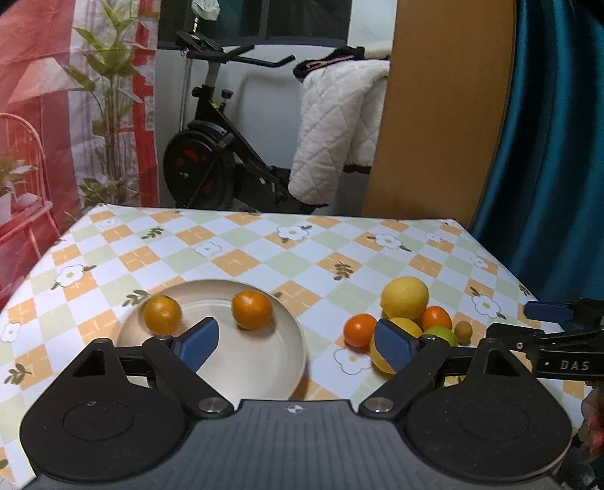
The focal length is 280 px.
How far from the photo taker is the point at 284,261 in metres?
0.43

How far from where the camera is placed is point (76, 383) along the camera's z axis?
55mm

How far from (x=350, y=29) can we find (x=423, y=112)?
773 millimetres

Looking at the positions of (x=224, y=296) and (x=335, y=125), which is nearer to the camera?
(x=224, y=296)

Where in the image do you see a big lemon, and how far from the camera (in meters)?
(405,297), 0.316 meters

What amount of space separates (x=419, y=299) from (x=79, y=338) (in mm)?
418

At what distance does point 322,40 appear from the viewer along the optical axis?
3.625 feet

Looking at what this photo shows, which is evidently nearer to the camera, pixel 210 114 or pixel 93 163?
pixel 93 163

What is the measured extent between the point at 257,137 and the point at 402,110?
98.2 cm

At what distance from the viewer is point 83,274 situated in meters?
0.35

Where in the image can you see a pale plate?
(286, 362)

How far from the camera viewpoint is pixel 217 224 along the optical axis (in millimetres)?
510

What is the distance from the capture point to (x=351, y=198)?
1.23 meters

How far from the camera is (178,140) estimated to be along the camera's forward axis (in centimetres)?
123.8

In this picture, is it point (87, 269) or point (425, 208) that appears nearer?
point (87, 269)

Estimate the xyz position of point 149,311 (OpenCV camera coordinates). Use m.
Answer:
(-0.152, 0.058, 0.262)

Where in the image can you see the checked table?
[264, 248]

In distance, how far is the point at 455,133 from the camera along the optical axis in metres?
0.57

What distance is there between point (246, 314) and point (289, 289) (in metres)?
0.10

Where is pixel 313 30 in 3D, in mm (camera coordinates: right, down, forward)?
(89, -1175, 1121)
